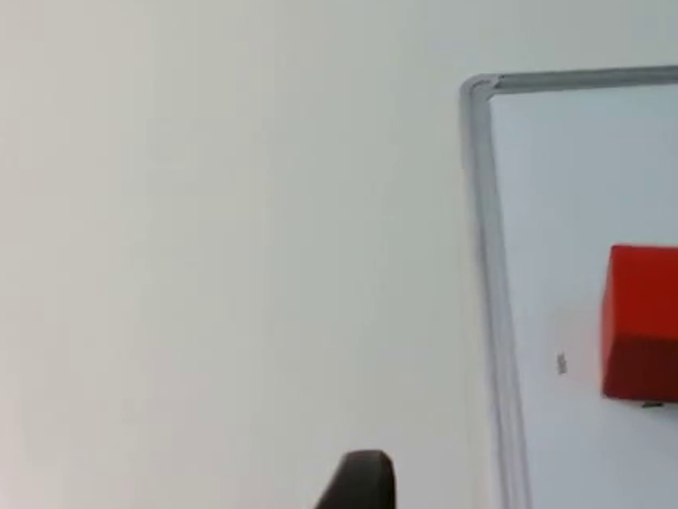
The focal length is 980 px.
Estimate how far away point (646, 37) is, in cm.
62.0
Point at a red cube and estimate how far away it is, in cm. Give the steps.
Location: (667, 311)
Edge pixels: (667, 248), (667, 401)
Apparent size = 401 - 248 = 153 px
Real size: about 6.8 cm
Depth = focal length * real size / apparent size = 980 * 6.8 / 153 = 43.6 cm
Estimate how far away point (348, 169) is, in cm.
54.3
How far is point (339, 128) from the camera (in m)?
0.567
